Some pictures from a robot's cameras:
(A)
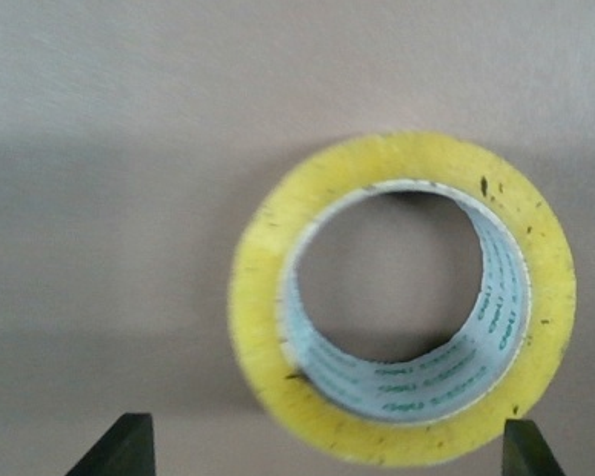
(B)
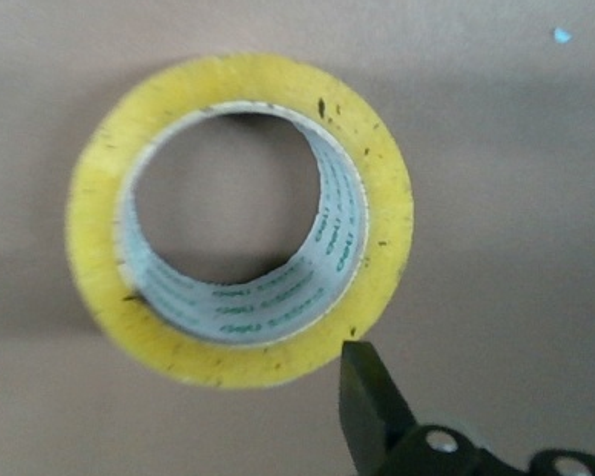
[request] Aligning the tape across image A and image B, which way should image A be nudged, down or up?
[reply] Up
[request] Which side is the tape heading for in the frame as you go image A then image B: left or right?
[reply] Left
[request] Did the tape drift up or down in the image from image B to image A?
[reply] Down
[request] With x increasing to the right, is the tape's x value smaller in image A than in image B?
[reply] No
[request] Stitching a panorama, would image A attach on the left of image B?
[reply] Yes
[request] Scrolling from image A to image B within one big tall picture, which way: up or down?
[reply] Down
